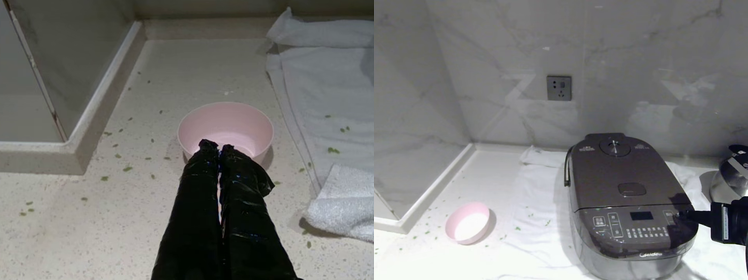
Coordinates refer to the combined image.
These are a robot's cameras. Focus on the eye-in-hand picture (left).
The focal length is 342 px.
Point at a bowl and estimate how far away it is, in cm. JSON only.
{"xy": [235, 120], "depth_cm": 45.7}
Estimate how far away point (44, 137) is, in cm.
41.8
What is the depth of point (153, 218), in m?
0.385
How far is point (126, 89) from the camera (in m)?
0.579
